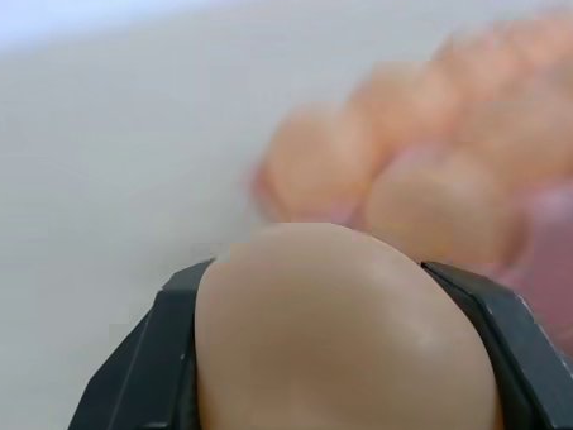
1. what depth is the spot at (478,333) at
Roughly 0.069 meters.
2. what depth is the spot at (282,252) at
Roughly 0.071 meters.
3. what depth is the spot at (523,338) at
Roughly 0.065 meters.
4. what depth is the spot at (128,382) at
Roughly 0.062 meters.
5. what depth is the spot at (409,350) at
Roughly 0.060 meters.
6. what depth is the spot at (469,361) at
Roughly 0.062 meters.
